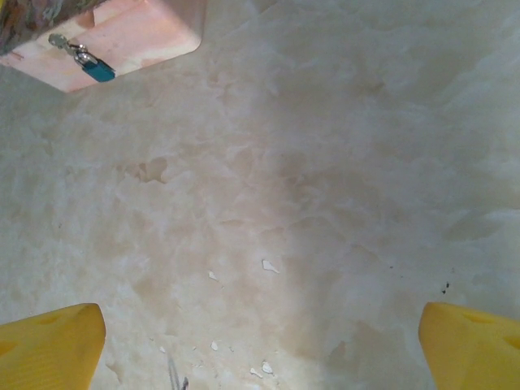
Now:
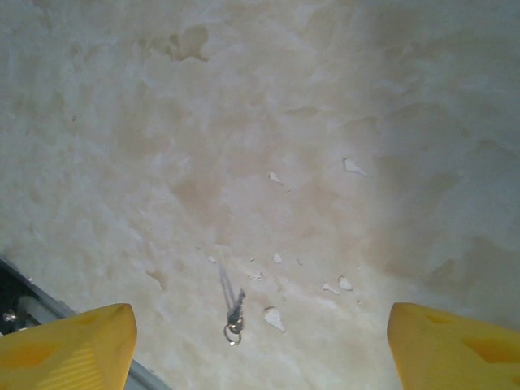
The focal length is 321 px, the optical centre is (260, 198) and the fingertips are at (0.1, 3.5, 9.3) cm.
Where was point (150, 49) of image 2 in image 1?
[125, 172]
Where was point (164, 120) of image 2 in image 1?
[131, 228]
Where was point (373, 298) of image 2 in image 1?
[288, 380]
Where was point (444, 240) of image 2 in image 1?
[336, 325]
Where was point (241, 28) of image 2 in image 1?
[190, 161]
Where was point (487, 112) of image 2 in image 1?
[354, 224]
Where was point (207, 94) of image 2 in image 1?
[164, 208]
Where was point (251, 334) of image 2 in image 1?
out of view
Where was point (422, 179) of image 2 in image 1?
[317, 275]
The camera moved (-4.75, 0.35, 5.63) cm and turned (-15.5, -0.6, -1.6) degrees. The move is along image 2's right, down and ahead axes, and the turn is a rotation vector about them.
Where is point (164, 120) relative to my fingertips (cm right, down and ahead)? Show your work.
Match in image 1: (131, 228)
Lens distortion: small
Without the rotation = (131, 228) rotated by (15.5, 0.6, 1.6) degrees = (134, 137)
Parallax in x = 134 - 164 = -30 px
Pixels from centre = 134 - 260 = -126 px
Depth = (focal length * move right - pixels from centre * move ahead) / parallax = (321 * (-4.75) - (-126) * 5.63) / (-30) = (-1524.75 - (-709.38)) / (-30) = -815.37 / (-30) = 27.2 cm
Right of the camera = (x - centre x) * depth / focal length = (164 - 260) * 27.2 / 321 = -8.1 cm
Down from the camera = (y - centre y) * depth / focal length = (120 - 198) * 27.2 / 321 = -6.6 cm
Offset = (right, down, depth) - fingertips = (-8.1, -6.6, 27.2) - (0.1, 3.5, 9.3) = (-8.2, -10.1, 17.9) cm
Is that point where the fingertips would close? no
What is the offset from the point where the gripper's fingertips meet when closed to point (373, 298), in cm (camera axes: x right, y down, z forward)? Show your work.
Match in image 1: (288, 380)
Lens distortion: small
Without the rotation = (288, 380) rotated by (15.5, 0.6, 1.6) degrees = (285, 279)
Parallax in x = 285 - 373 = -88 px
Pixels from centre = 285 - 260 = 25 px
Depth = (focal length * move right - pixels from centre * move ahead) / parallax = (321 * (-4.75) - 25 * 5.63) / (-88) = (-1524.75 - 140.75) / (-88) = -1665.5 / (-88) = 18.9 cm
Right of the camera = (x - centre x) * depth / focal length = (373 - 260) * 18.9 / 321 = 6.7 cm
Down from the camera = (y - centre y) * depth / focal length = (298 - 198) * 18.9 / 321 = 5.9 cm
Offset = (right, down, depth) - fingertips = (6.7, 5.9, 18.9) - (0.1, 3.5, 9.3) = (6.6, 2.4, 9.6) cm
Is that point where the fingertips would close? no
